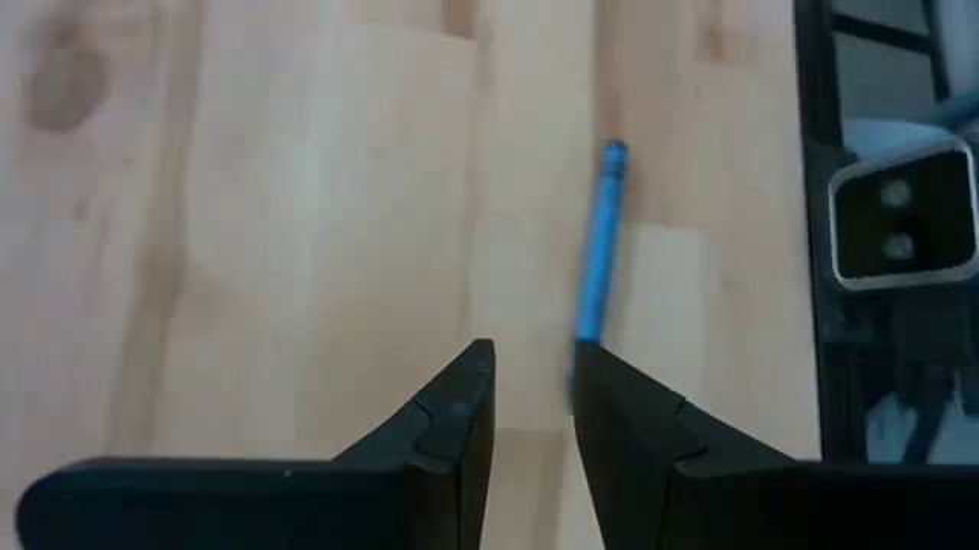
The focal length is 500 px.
[request] Going 6 inches along the direction the fingers point: short of the blue crayon at column 598, row 243 still?
[reply] Nope.
[request] Looking at the wrist camera feed, what's the up/down separation between the blue crayon at column 598, row 243 and the gripper's pointing line in inches? Answer in a sentence.
[reply] The up/down offset of the blue crayon at column 598, row 243 from the tool axis, in the gripper's frame, is 0.4 inches up.
[request] In this wrist-cam shot, is the blue crayon at column 598, row 243 right of the fingers?
[reply] Yep.
